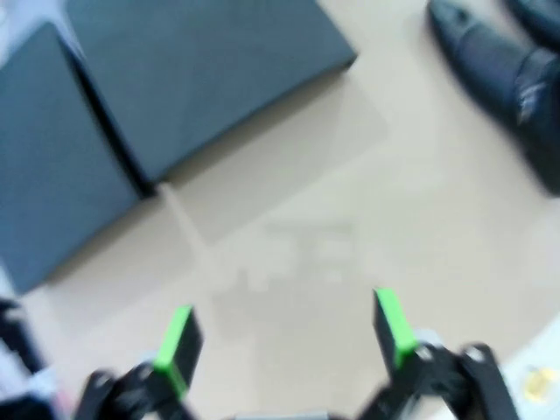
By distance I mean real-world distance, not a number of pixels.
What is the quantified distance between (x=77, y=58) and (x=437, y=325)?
447mm

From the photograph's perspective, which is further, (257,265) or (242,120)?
(257,265)

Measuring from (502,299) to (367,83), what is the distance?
0.270 metres

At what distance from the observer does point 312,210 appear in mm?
299

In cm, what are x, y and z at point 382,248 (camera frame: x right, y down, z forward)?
(9.6, 3.1, 28.9)

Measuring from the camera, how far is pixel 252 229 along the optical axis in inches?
11.96

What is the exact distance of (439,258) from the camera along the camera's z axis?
28.2cm

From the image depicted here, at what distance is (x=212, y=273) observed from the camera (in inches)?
11.97

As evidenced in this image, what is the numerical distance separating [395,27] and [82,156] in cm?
35.7

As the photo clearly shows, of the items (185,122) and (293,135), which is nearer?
(185,122)

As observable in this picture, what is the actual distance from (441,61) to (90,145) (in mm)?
372

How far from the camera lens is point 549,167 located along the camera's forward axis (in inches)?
9.13

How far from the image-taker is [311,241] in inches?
11.69

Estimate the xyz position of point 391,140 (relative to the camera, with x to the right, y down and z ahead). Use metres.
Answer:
(0.109, -0.074, 0.297)

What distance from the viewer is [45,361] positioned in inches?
12.40

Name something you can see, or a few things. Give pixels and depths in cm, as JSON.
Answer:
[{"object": "stand", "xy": [201, 79], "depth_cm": 24.5}]

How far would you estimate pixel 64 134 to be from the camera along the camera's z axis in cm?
24.4

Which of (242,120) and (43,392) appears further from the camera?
(43,392)
